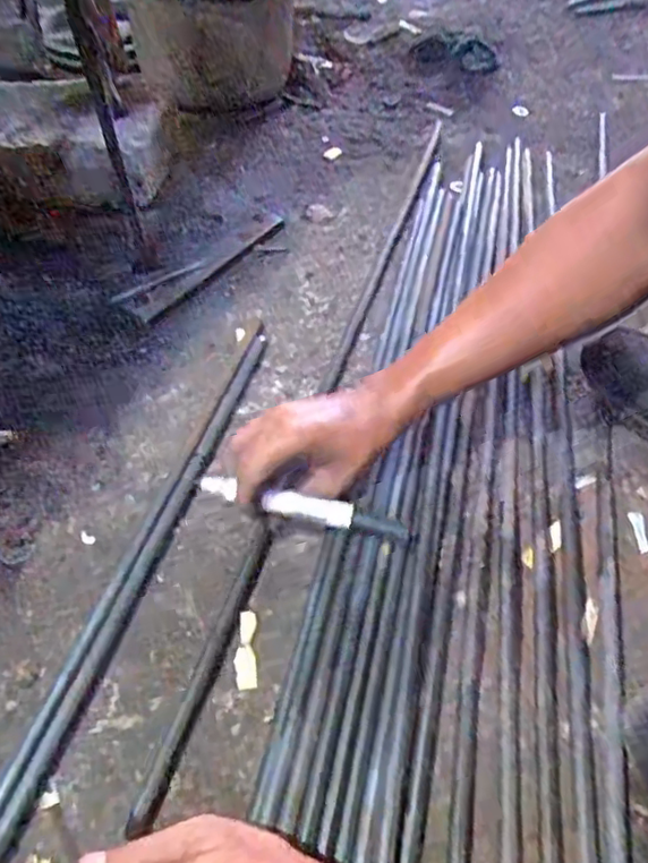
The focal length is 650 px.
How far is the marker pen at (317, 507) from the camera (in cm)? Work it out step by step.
Opposite edges: (200, 486), (407, 530)
Actual size parallel to the image plane ≈ 15.6 cm
Size in pixels = √((407 − 200)² + (530 − 486)²) = 212 px
Distance from the camera = focal length × actual size / size in pixels = 650 × 15.6 / 212 = 47.8 cm
